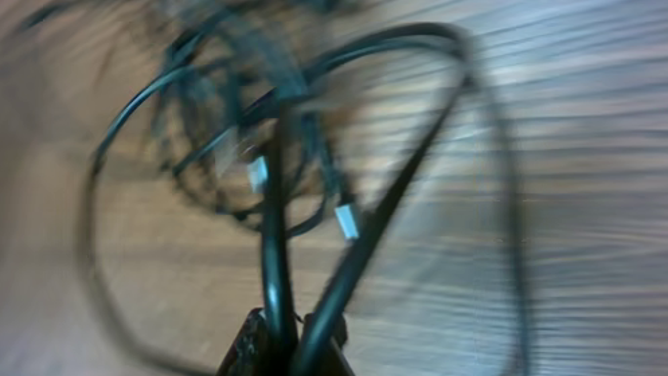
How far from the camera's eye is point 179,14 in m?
0.227

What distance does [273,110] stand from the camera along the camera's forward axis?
0.705 feet

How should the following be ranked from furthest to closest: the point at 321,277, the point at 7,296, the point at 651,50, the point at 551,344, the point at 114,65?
the point at 7,296 → the point at 114,65 → the point at 321,277 → the point at 551,344 → the point at 651,50

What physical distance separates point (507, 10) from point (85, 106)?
9.61 inches

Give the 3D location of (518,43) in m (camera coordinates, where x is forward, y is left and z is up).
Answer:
(0.173, -0.071, 0.056)

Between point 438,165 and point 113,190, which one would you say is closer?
point 438,165

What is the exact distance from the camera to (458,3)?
178mm

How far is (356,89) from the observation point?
199 millimetres

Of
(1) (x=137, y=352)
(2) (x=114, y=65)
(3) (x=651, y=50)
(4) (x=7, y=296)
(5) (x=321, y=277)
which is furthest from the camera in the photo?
(4) (x=7, y=296)

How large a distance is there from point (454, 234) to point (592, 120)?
0.068m

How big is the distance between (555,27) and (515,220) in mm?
76

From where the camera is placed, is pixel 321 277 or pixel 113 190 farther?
pixel 113 190

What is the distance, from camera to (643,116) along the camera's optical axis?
16.3 cm

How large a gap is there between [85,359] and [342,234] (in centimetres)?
22.7

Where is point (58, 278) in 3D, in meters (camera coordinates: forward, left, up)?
(0.299, 0.199, -0.066)

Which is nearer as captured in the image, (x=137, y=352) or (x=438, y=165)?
(x=438, y=165)

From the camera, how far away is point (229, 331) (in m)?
0.248

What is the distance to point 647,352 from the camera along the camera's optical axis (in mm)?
175

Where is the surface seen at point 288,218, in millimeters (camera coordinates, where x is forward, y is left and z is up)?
(221, 24, -15)

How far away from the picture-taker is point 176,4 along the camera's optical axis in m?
0.227

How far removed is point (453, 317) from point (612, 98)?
108 mm

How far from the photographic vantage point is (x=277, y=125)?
21.2cm

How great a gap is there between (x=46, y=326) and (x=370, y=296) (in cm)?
26.1
